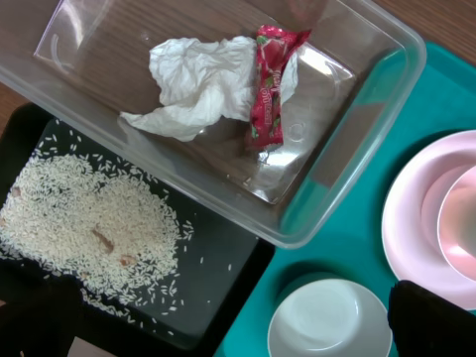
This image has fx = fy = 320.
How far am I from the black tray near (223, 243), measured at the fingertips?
25.0 cm.
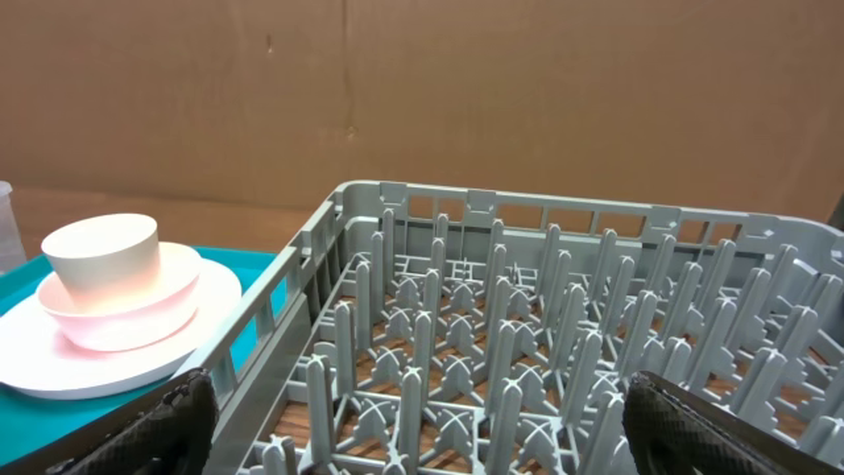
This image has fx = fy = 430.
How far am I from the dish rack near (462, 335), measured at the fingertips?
27.6 cm.
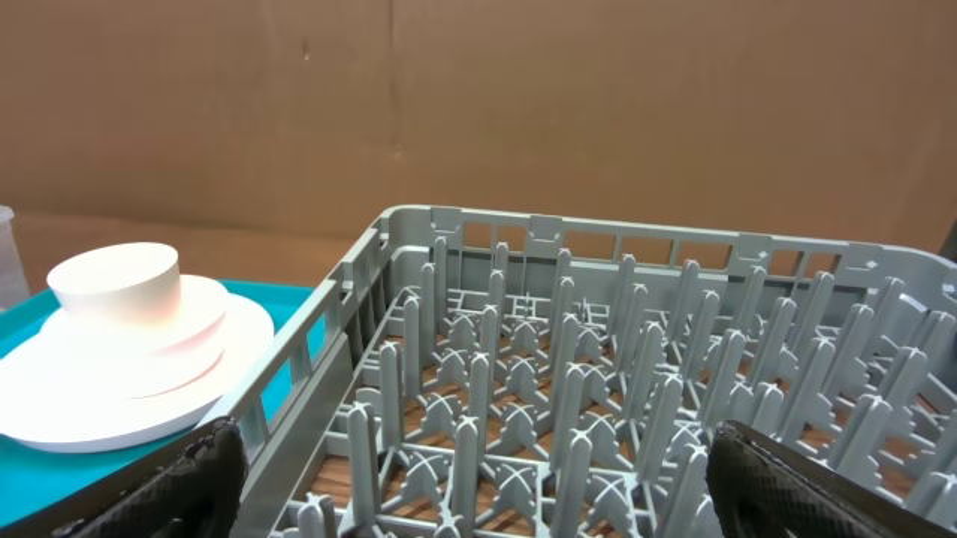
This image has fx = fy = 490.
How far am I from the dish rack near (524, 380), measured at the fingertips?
27.6 cm.
